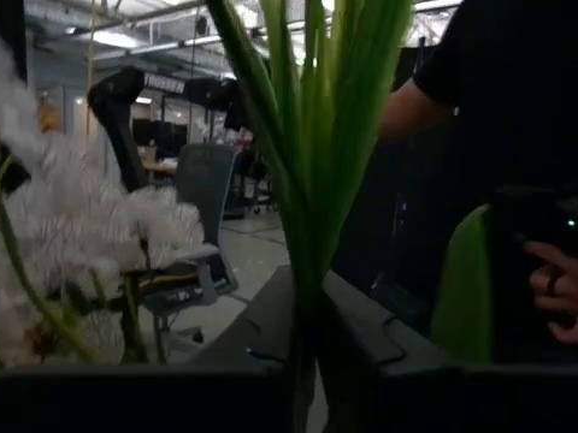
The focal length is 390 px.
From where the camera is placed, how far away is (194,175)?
1957 mm

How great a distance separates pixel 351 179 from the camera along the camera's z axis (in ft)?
0.304

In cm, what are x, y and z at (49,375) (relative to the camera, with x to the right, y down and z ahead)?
(-2.2, 1.5, 3.4)

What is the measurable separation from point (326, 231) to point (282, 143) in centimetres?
2.3

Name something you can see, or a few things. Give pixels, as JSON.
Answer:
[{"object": "person", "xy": [561, 271]}]

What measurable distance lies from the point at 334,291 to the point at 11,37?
68.3cm

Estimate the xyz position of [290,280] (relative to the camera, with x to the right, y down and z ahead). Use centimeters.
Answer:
(0.0, 1.6, 9.5)

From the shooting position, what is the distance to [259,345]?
0.209 feet

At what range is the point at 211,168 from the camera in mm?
1905

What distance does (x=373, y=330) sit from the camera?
7.0 cm

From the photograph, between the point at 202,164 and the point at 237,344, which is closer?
the point at 237,344

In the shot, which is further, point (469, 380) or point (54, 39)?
point (54, 39)

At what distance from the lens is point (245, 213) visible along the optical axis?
6025 mm

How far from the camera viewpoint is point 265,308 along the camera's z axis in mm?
78

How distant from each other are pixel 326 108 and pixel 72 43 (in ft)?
19.839

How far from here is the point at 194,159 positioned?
1977mm

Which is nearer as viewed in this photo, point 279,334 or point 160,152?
point 279,334

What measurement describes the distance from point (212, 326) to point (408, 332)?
2.677 m
